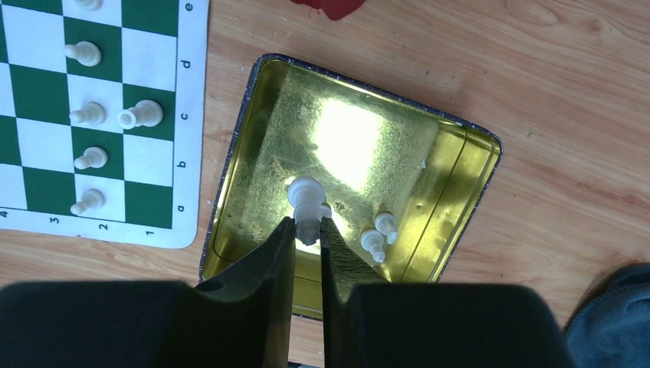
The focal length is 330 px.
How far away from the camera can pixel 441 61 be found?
9.70 inches

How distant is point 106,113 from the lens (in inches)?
9.45

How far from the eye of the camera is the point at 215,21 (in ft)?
0.745

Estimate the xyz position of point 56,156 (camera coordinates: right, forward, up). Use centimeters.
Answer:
(-20.1, 24.7, 1.9)

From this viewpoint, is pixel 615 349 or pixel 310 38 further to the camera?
pixel 615 349

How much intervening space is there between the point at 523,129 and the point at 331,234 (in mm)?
229

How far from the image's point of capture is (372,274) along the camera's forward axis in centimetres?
8.2

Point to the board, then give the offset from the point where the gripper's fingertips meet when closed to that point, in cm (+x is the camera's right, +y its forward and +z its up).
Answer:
(138, 204), offset (-14.2, 11.5, 0.2)

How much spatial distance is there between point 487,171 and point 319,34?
151 millimetres

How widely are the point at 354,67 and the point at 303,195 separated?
0.124 m

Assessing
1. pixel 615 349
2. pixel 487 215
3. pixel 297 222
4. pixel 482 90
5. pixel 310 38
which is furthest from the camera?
pixel 615 349

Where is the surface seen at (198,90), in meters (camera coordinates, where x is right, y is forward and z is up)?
(-0.090, 0.239, 0.067)

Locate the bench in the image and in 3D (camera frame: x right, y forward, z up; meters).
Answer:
[582, 115], at (0.214, 0.268, 0.055)

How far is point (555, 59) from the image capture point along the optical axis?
0.825 feet

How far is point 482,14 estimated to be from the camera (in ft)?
0.780

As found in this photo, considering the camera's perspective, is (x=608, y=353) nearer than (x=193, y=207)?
No

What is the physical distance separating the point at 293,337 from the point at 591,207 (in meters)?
0.302

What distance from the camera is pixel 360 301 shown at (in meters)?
0.033

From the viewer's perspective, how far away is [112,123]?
0.243m
